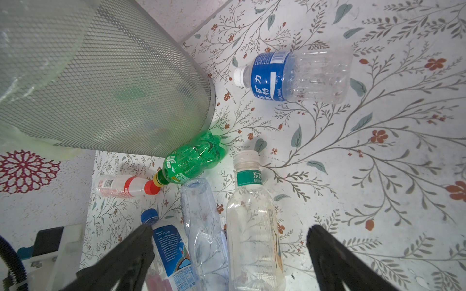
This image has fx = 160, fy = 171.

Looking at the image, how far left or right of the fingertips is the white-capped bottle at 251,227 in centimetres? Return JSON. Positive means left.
{"left_cm": -2.4}

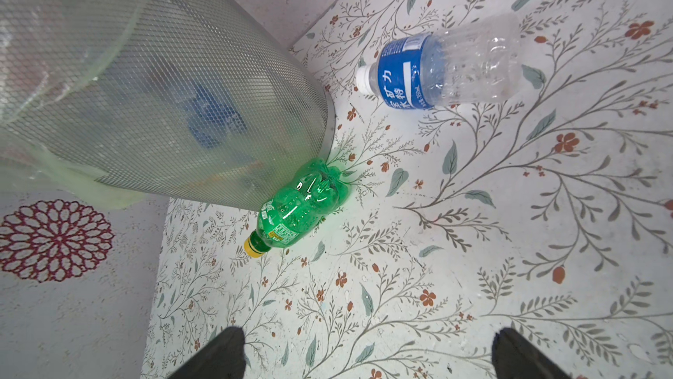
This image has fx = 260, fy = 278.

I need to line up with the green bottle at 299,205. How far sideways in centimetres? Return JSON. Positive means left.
{"left_cm": 8.2}

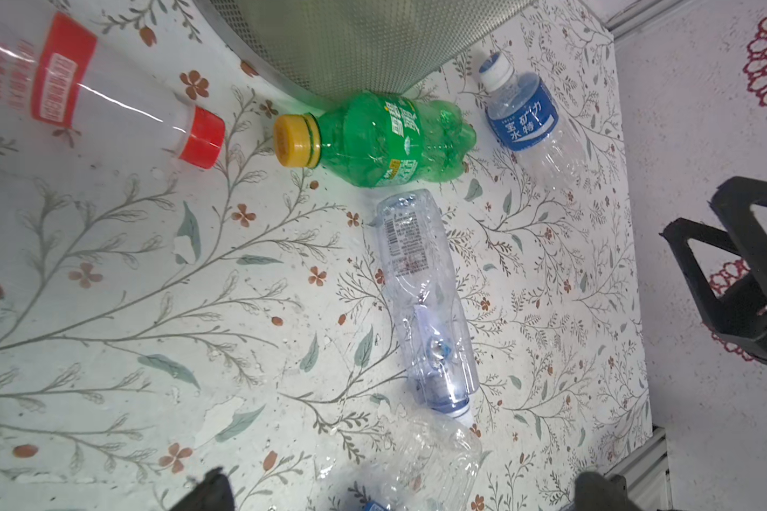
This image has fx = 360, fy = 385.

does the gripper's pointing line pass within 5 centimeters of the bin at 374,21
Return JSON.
{"estimate": false}

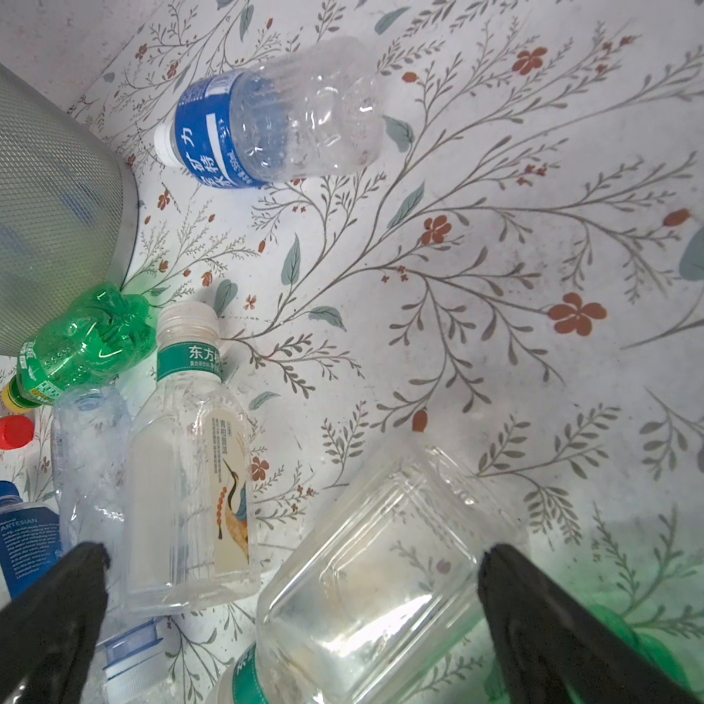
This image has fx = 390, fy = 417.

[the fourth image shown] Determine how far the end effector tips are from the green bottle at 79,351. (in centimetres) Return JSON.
{"estimate_cm": 25.6}

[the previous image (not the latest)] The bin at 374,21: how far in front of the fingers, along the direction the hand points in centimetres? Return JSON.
{"estimate_cm": 16.9}

